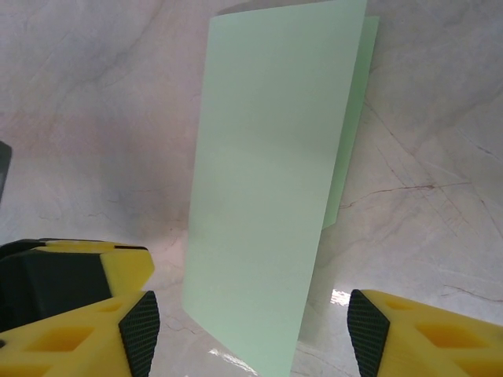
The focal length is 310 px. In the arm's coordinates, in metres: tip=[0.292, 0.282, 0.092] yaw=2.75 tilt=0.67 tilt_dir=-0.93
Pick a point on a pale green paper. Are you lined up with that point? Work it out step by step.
Pale green paper: at (280, 63)
Spot straight below the gripper: (340, 238)
Gap right in the picture ≈ -0.031 m
Gap up in the picture ≈ 0.091 m
Picture right, in the arm's axes = (cos(yaw), sin(yaw)) = (cos(2.75), sin(2.75)) = (-0.924, 0.382)
Picture up, in the arm's axes = (-sin(yaw), cos(yaw)) = (-0.382, -0.924)
Move = gap right × picture right + gap up × picture up = -0.031 × (-0.924, 0.382) + 0.091 × (-0.382, -0.924) = (-0.006, -0.096) m
New position = tip + move = (0.292, 0.282) + (-0.006, -0.096) = (0.286, 0.186) m
Distance to move = √((-0.006)² + (-0.096)²) = 0.096 m
Lined up (within 0.02 m)? 0.096 ≥ 0.02, so no
